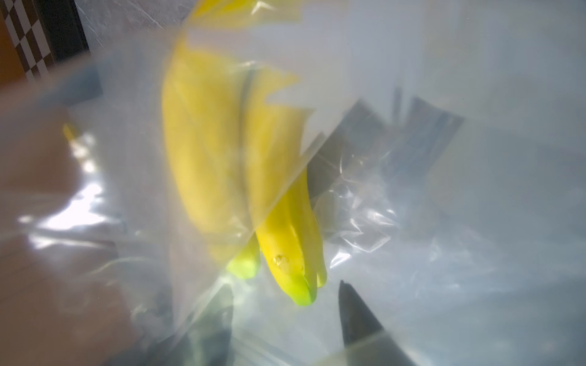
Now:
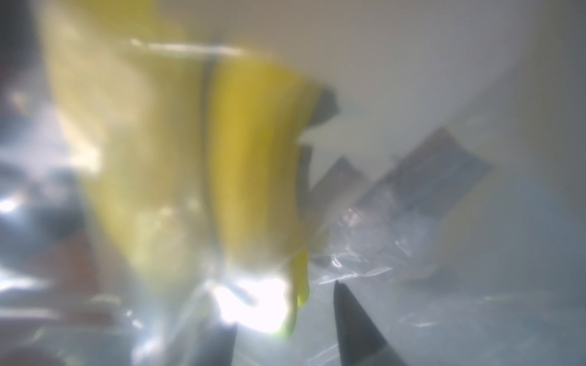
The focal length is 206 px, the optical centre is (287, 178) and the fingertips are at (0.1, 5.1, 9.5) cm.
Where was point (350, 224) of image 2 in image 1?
[352, 206]
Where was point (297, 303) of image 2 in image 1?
[317, 283]
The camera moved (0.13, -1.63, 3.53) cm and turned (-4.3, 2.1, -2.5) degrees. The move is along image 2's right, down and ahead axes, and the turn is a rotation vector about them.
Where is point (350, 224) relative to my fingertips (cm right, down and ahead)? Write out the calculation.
Match in image 1: (352, 206)
Lens distortion: small
With the camera's turn undone = (352, 206) rotated by (4.3, -2.1, 2.5) degrees = (342, 193)
Shift in y = 193 − 224 = -31 px
Pixels from centre = 193 − 178 = 15 px
Depth = (focal length × move down − pixels from centre × move ahead) / shift = (206 × (-1.63) − 15 × 3.53) / (-31) = (-335.78 − 52.95) / (-31) = -388.73 / (-31) = 12.5 cm
Right of the camera ≈ 3.9 cm
Down from the camera ≈ 2.6 cm
Offset = (right, down, depth) − fingertips = (3.9, 2.6, 12.5) − (0.1, 5.1, 9.5) = (3.8, -2.5, 3.0) cm
If I closed now, would that point be between the fingertips? no
